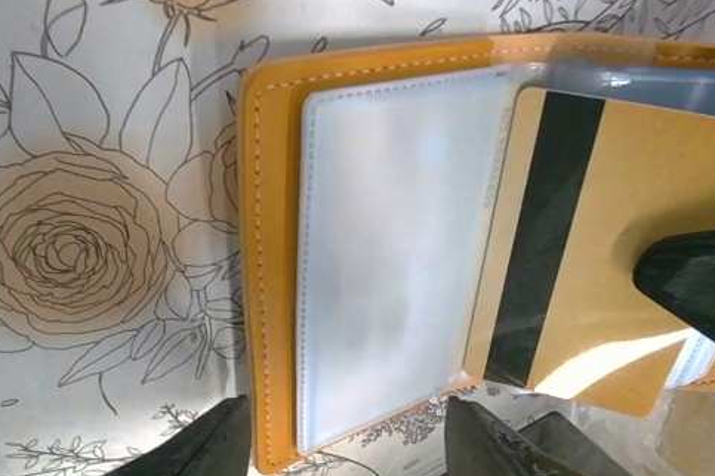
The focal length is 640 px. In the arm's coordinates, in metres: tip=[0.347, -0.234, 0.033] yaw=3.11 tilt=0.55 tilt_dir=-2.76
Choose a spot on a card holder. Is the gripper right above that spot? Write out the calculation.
Card holder: at (280, 83)
Spot straight below the gripper: (326, 381)
Gap right in the image: about -0.006 m
Gap up in the image: about 0.073 m
Image right, in the arm's axes = (cos(yaw), sin(yaw)) = (cos(3.11), sin(3.11)) = (-1.000, 0.032)
Image up, in the arm's axes = (-sin(yaw), cos(yaw)) = (-0.032, -1.000)
Move = gap right * image right + gap up * image up = -0.006 * (-1.000, 0.032) + 0.073 * (-0.032, -1.000) = (0.004, -0.073) m
Target = tip + move = (0.347, -0.234) + (0.004, -0.073) = (0.351, -0.307) m
Length of the move = sqrt(0.004^2 + (-0.073)^2) = 0.073 m
Lined up (within 0.02 m)? 0.073 >= 0.02, so no
